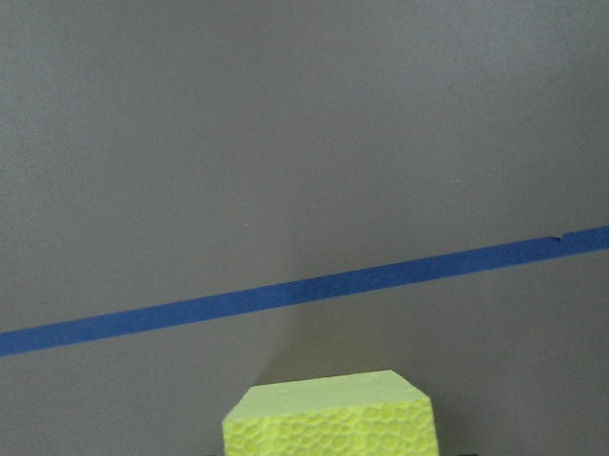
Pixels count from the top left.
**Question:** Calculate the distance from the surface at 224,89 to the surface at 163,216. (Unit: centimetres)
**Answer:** Approx. 7 cm.

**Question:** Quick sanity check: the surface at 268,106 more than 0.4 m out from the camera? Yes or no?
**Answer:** No.

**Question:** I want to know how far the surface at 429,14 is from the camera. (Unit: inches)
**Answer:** Approx. 8 in.

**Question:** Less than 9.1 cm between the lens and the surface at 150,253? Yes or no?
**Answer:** No.

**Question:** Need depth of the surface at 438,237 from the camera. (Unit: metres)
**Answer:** Approx. 0.20 m.

